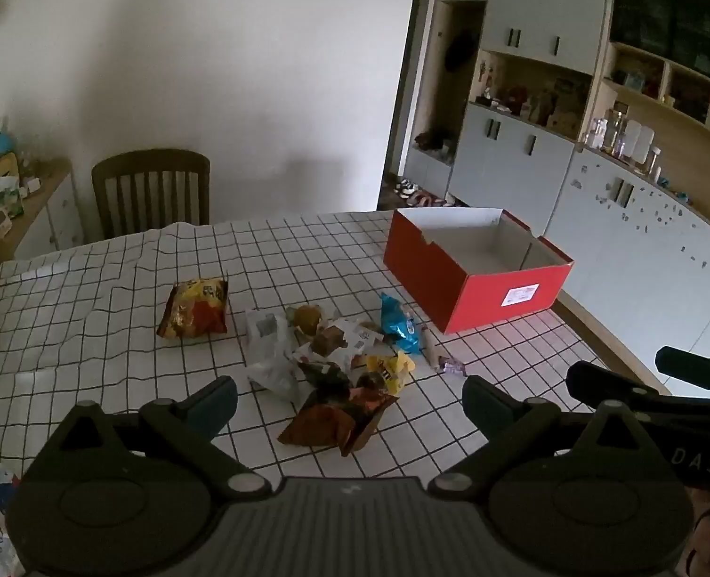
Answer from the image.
Guess how far the point at [385, 229] is from the lens. In meters, please.
Answer:
0.765 m
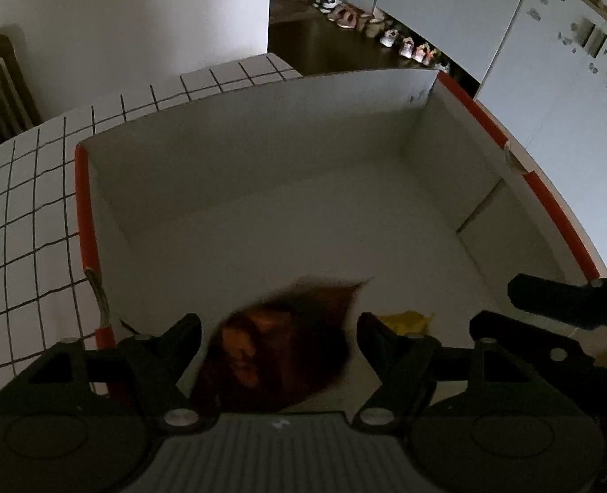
Guess how far the point at [327, 141] is from the lens. In meters, please.
Answer:
0.261 m
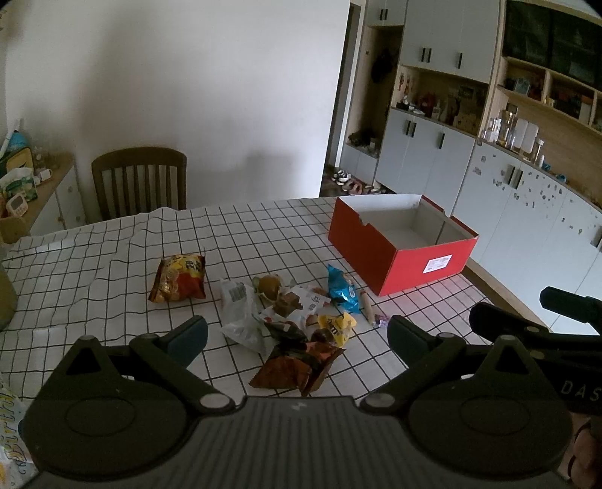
Guess how far the point at [430, 56] is from the lens. In meters, please.
Answer:
1.791 m
